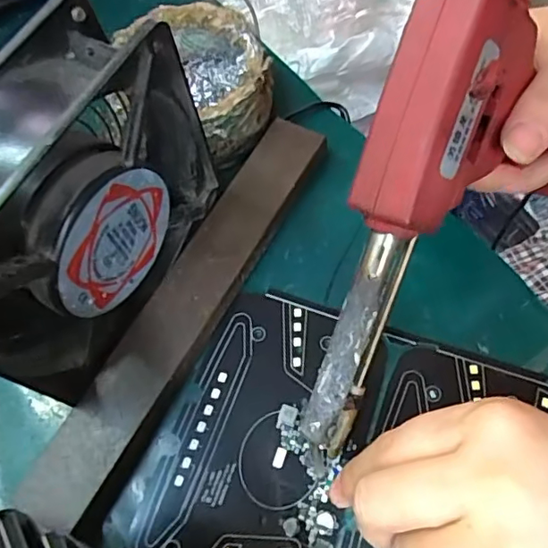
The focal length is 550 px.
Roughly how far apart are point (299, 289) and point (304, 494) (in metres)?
0.09

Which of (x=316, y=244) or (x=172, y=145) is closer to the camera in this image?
(x=172, y=145)

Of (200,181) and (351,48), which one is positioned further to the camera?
(351,48)

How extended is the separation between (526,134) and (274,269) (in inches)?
4.90

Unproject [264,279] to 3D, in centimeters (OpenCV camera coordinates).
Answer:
(-0.4, 0.2, 26.3)

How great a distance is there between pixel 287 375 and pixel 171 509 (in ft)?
0.23

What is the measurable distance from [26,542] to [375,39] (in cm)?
64.0

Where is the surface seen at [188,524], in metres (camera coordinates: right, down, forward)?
(-0.034, 0.099, 0.221)

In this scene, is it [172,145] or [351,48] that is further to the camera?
[351,48]

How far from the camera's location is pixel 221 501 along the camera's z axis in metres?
0.22

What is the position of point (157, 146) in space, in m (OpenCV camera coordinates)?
(-0.052, -0.057, 0.244)

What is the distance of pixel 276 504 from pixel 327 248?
0.12 meters

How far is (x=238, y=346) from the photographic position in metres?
0.25

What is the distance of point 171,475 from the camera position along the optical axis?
9.04 inches

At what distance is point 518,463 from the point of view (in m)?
0.15

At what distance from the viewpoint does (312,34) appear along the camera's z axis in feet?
2.13

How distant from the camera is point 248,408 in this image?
0.24m

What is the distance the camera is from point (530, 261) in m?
0.39

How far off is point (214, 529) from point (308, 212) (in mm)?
149

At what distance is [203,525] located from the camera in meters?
0.22

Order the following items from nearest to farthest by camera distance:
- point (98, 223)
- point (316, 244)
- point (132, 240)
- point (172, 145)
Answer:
point (98, 223) → point (132, 240) → point (172, 145) → point (316, 244)

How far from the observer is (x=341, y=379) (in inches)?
7.86

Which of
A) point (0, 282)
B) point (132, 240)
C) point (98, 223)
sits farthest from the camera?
point (132, 240)
